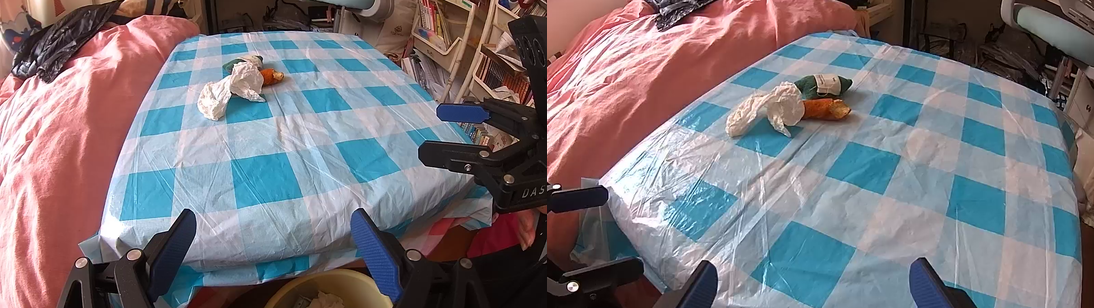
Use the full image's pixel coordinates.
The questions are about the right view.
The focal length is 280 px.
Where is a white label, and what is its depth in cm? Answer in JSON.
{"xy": [824, 85], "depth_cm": 31.8}
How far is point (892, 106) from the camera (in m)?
0.321
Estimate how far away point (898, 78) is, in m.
0.369
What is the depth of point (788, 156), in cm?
26.8
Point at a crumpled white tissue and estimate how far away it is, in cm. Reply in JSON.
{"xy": [771, 107], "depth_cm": 29.2}
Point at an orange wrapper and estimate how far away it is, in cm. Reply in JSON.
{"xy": [827, 109], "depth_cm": 29.7}
